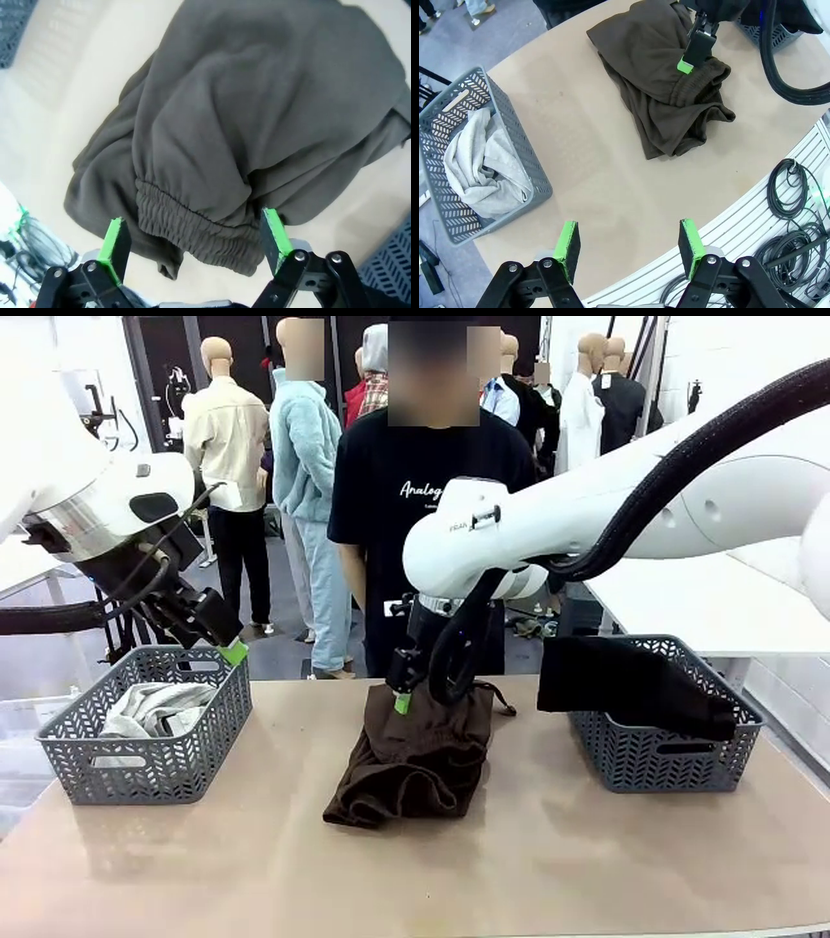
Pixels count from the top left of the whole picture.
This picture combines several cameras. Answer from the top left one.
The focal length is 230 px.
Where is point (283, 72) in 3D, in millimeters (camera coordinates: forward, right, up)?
(147, 54, 59)

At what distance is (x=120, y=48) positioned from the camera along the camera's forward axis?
231mm

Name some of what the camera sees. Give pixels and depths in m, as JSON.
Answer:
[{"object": "brown garment", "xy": [256, 96], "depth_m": 0.156}]

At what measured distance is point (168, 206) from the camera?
18.9 cm

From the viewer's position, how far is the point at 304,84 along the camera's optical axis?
0.150m

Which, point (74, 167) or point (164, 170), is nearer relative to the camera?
point (164, 170)

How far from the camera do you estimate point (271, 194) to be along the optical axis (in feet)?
0.620

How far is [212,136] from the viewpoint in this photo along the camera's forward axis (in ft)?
0.545

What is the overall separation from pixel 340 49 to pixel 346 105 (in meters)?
0.041

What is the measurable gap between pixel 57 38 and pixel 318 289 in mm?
363

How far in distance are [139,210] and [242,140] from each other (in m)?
0.113

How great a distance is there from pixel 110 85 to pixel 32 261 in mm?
627

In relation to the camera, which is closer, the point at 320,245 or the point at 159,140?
the point at 159,140

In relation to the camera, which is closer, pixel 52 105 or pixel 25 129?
pixel 52 105

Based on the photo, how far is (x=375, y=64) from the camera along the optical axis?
0.430ft

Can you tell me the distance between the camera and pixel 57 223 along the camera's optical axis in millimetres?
337

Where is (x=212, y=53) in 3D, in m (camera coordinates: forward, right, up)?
(0.168, 0.005, 0.082)

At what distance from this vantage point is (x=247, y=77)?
156mm
